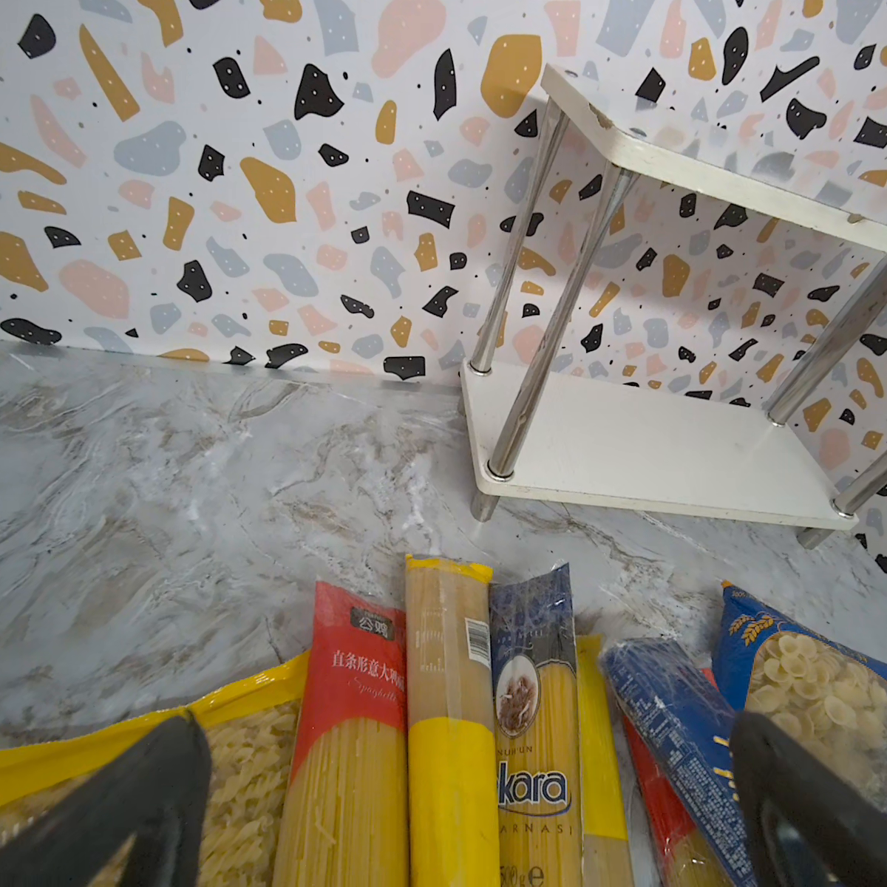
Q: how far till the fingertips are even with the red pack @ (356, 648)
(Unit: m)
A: 0.205 meters
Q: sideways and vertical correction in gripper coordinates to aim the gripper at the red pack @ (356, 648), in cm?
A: 8.8 centimeters to the left, 18.0 centimeters down
